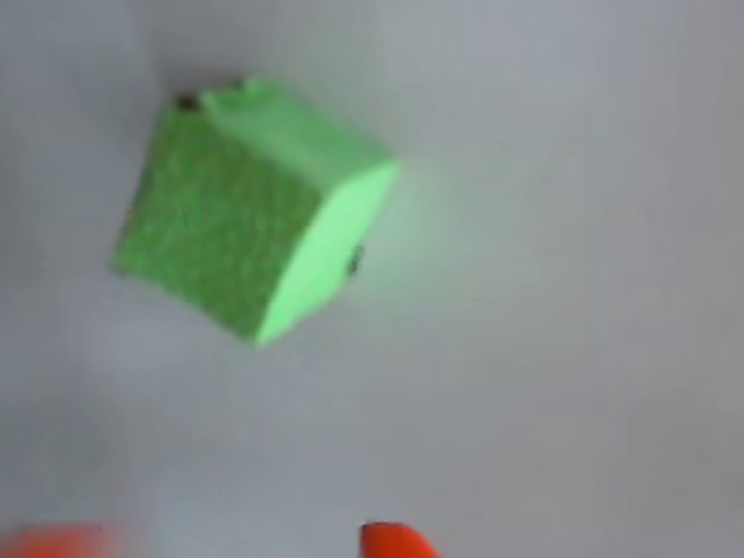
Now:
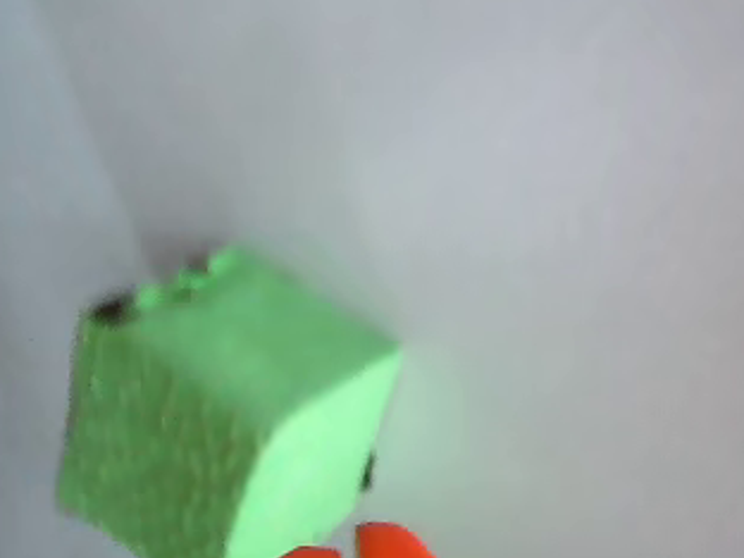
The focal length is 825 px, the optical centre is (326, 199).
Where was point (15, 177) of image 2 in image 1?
[23, 10]
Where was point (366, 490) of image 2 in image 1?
[353, 274]
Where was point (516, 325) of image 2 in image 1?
[492, 138]
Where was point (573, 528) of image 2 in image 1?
[515, 291]
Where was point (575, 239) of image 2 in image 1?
[547, 72]
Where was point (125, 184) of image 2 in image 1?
[147, 20]
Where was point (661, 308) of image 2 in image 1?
[603, 123]
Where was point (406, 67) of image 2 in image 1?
out of view
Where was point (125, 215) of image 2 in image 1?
[143, 48]
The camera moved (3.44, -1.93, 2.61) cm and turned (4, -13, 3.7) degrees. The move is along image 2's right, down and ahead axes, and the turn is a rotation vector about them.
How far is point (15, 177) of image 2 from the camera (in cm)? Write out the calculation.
Same point in image 1: (23, 10)
Lens distortion: small
With the camera's turn undone = (23, 10) rotated by (-4, 13, -3.7) degrees = (216, 91)
Parallax in x = 216 − 15 = 201 px
Pixels from centre = 216 − 326 = -110 px
Depth = (focal length × move right − pixels from centre × move ahead) / parallax = (825 × 3.44 − (-110) × 2.61) / 201 = (2838 − (-287.1)) / 201 = 3125.1 / 201 = 15.5 cm
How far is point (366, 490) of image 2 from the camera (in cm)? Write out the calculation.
Same point in image 1: (353, 274)
Lens distortion: small
With the camera's turn undone = (353, 274) rotated by (-4, 13, -3.7) degrees = (553, 328)
Parallax in x = 553 − 366 = 187 px
Pixels from centre = 553 − 326 = 227 px
Depth = (focal length × move right − pixels from centre × move ahead) / parallax = (825 × 3.44 − 227 × 2.61) / 187 = (2838 − 592.47) / 187 = 2245.53 / 187 = 12.0 cm
